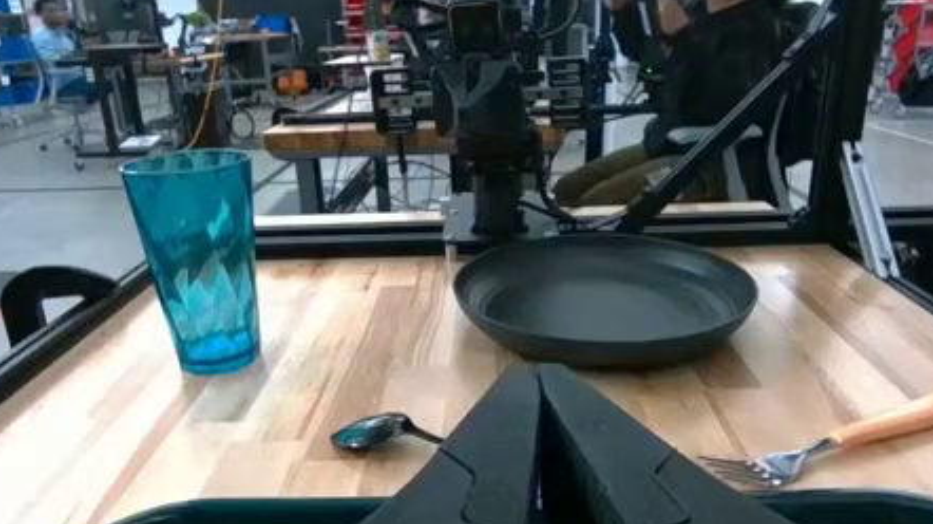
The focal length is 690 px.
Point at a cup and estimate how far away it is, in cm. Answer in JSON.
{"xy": [191, 186], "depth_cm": 47.5}
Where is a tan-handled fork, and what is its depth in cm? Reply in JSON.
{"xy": [767, 472], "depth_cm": 38.6}
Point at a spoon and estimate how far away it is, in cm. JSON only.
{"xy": [374, 429], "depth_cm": 42.3}
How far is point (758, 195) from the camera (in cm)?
201.4
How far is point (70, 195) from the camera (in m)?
4.894
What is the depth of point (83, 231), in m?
4.025
